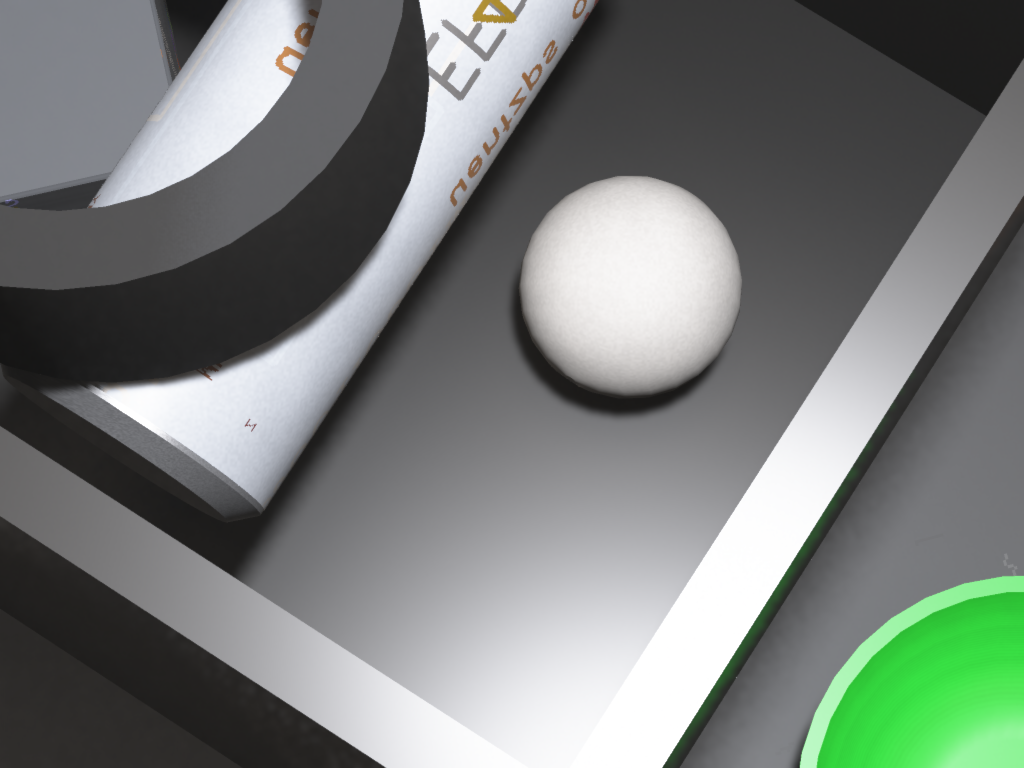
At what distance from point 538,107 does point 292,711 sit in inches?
10.20

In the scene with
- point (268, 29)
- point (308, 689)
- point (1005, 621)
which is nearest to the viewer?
point (308, 689)

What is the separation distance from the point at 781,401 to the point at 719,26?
0.08 metres

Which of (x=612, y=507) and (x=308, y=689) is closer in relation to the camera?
(x=308, y=689)

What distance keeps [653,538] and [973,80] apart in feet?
0.36

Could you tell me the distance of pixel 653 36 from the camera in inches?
24.18

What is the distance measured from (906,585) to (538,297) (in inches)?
3.71

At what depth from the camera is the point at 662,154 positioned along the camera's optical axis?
1.996 ft

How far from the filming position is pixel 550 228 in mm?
570

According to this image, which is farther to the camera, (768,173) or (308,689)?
(768,173)

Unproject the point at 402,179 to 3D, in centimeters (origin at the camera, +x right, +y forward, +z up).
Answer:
(-1.7, 47.9, 3.2)

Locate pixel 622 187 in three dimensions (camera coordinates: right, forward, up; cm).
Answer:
(2.1, 56.9, 3.7)

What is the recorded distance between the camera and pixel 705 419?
596 millimetres

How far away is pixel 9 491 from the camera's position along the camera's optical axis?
1.217 feet

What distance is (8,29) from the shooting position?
1.767 feet

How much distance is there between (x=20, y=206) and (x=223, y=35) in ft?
0.19

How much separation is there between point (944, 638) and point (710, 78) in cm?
12.5

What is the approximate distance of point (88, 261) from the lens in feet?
1.42

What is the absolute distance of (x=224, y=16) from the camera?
19.98 inches

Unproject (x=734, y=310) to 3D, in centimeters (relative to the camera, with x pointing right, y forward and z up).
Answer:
(4.2, 57.3, 1.4)

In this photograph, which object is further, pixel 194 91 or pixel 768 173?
pixel 768 173

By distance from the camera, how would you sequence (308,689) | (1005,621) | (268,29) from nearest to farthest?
(308,689), (268,29), (1005,621)

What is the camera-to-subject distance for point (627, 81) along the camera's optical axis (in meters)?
0.61
